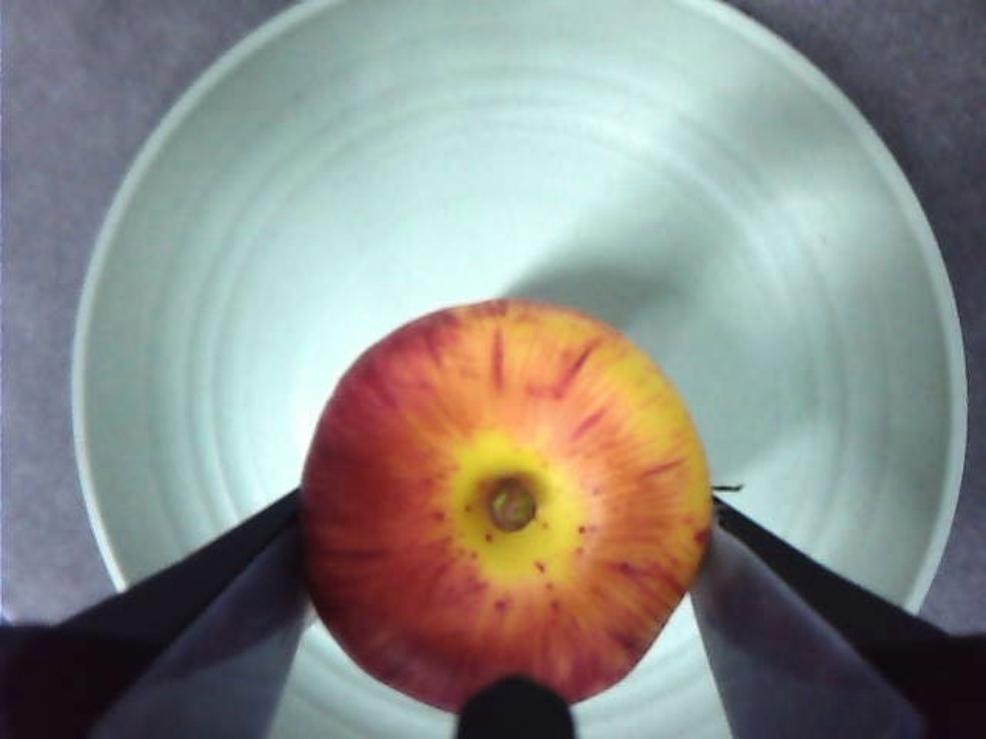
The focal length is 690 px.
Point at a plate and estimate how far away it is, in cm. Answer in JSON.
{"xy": [509, 171], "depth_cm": 17.2}
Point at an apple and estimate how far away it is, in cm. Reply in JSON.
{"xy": [507, 499], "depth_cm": 9.9}
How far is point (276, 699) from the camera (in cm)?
10.5
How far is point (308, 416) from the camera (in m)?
0.182
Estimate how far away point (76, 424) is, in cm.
16.5
